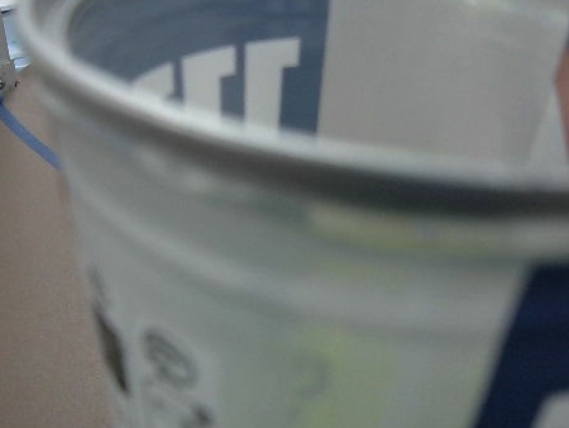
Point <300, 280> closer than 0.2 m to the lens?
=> Yes
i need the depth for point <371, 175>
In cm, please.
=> I'd estimate 7.5 cm.
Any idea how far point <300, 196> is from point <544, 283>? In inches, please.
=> Somewhere around 1.4 in.
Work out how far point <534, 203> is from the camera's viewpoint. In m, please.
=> Maybe 0.079 m.
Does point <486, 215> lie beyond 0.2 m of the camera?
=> No
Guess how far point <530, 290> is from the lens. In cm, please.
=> I'd estimate 8.3 cm.
